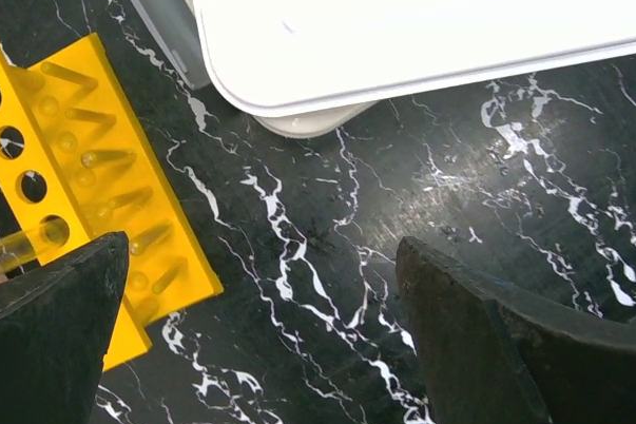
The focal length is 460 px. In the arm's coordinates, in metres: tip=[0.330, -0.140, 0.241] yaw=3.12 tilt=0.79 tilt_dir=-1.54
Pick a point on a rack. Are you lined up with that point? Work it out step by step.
Rack: pixel (92, 158)
Going straight down, the gripper lands at: (278, 188)
Error right in the picture ~ -0.118 m
Error up in the picture ~ 0.024 m
Picture right, in the arm's axes = (cos(yaw), sin(yaw)) = (cos(3.12), sin(3.12)) = (-1.000, 0.022)
Picture up, in the arm's axes = (-sin(yaw), cos(yaw)) = (-0.022, -1.000)
Move = error right * picture right + error up * picture up = -0.118 * (-1.000, 0.022) + 0.024 * (-0.022, -1.000) = (0.117, -0.027) m
Goal = tip + move = (0.330, -0.140) + (0.117, -0.027) = (0.447, -0.167) m
Distance to move = sqrt(0.117**2 + (-0.027)**2) = 0.120 m
Lined up (within 0.02 m)? 0.120 >= 0.02, so no
